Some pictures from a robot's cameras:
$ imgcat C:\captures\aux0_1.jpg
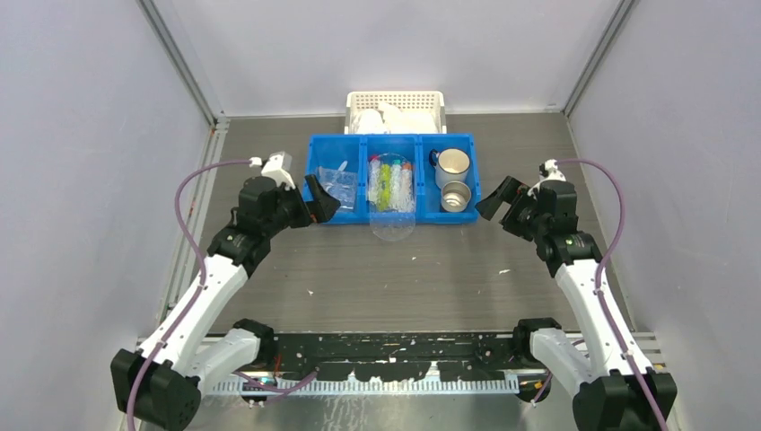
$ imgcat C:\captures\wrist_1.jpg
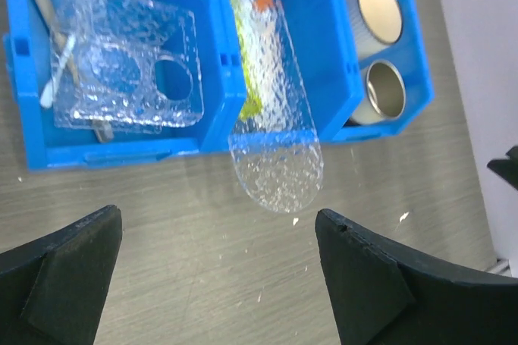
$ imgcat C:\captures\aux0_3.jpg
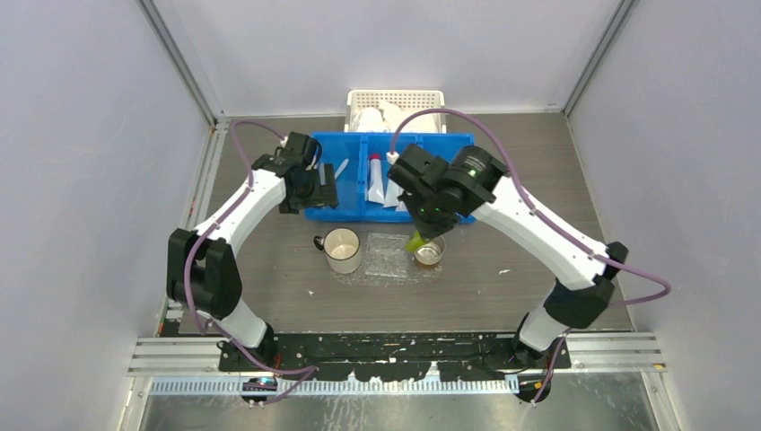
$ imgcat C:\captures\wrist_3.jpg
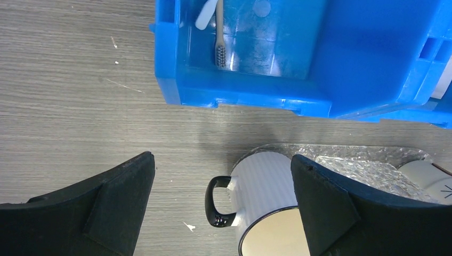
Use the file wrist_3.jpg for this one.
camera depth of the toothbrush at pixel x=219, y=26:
8.0in
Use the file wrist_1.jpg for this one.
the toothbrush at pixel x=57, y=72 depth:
10.8in
